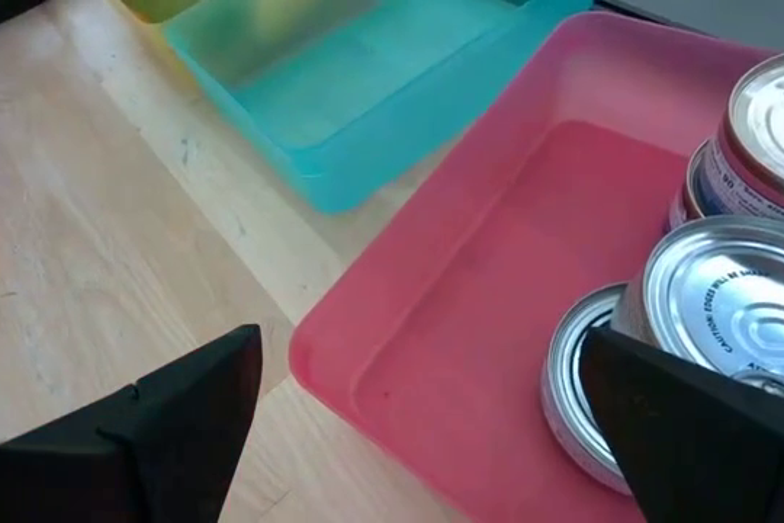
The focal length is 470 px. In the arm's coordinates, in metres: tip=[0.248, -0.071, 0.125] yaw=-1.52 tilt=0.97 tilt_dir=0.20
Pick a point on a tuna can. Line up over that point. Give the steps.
Tuna can: pixel (768, 159)
Going straight down, the gripper lands at: (454, 457)
Gap right in the picture ≈ 0.129 m
Gap up in the picture ≈ 0.083 m
Picture right, in the arm's axes = (cos(yaw), sin(yaw)) = (cos(-1.52), sin(-1.52)) = (0.051, -0.999)
Picture up, in the arm's axes = (-sin(yaw), cos(yaw)) = (0.999, 0.051)
Move = gap right × picture right + gap up × picture up = 0.129 × (0.051, -0.999) + 0.083 × (0.999, 0.051) = (0.089, -0.125) m
Goal = tip + move = (0.248, -0.071) + (0.089, -0.125) = (0.337, -0.196) m
Distance to move = √(0.089² + (-0.125)²) = 0.153 m
Lined up before the move (within 0.02 m)? 0.153 ≥ 0.02, so no
